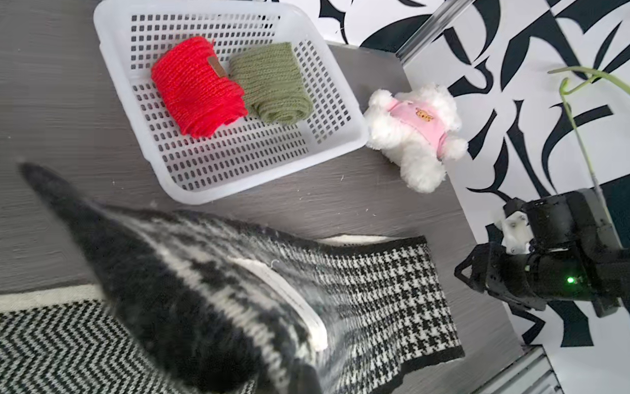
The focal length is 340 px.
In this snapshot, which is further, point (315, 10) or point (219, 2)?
point (315, 10)

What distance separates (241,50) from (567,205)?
0.502 meters

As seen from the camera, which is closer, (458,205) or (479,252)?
(479,252)

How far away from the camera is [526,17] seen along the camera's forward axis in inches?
29.56

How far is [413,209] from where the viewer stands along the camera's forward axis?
2.364 feet

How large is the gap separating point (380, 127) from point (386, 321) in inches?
11.91

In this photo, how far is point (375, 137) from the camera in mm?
594

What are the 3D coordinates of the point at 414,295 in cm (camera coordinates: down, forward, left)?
(16.4, 62.9, -17.3)

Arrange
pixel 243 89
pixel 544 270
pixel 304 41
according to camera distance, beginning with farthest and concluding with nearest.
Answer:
pixel 304 41 > pixel 243 89 > pixel 544 270

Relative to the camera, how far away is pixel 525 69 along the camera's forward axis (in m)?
0.759

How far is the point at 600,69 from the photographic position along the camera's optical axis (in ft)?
2.191

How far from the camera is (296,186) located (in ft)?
1.875

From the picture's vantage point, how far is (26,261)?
1.079ft

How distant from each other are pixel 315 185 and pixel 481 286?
11.18 inches

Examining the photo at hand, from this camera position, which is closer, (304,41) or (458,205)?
(304,41)

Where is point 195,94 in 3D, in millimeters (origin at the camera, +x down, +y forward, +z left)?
(-130, 444, 163)

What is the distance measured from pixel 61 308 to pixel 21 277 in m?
0.051

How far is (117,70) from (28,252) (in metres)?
0.210

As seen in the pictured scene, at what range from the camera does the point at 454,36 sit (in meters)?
0.867

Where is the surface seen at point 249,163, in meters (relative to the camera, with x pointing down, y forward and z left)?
(-0.049, 0.527, 0.106)

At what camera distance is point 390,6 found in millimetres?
806

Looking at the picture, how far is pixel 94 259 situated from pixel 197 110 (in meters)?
0.394

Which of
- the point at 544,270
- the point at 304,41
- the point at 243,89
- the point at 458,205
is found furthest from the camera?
the point at 458,205
